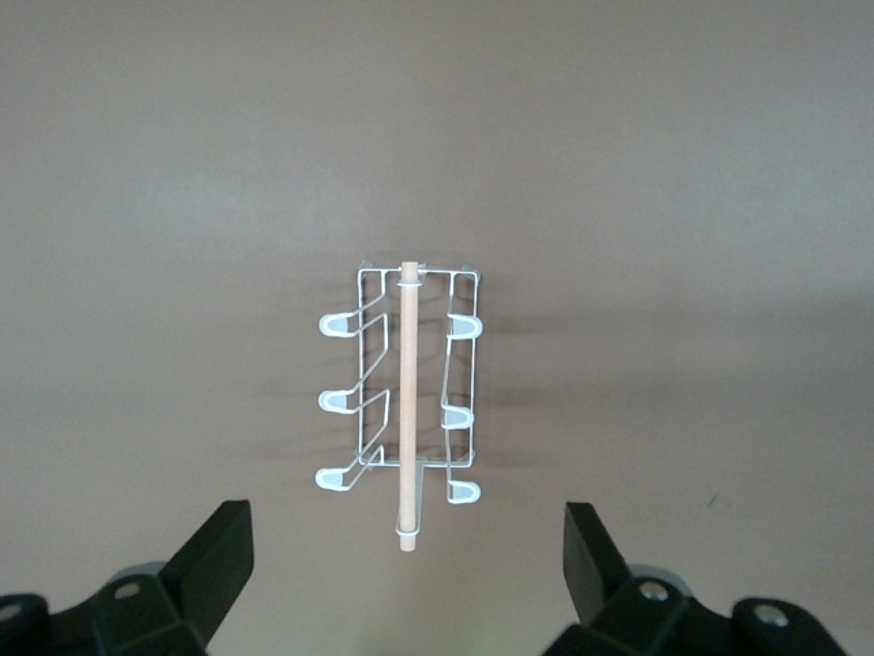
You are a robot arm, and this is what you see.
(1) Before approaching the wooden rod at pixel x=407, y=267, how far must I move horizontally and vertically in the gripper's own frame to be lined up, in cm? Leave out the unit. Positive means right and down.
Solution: [-1.7, -9.2]
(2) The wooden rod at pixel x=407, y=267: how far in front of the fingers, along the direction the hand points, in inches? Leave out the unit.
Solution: 10.5
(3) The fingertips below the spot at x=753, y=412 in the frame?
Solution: yes
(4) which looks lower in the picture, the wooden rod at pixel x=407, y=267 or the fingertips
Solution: the fingertips
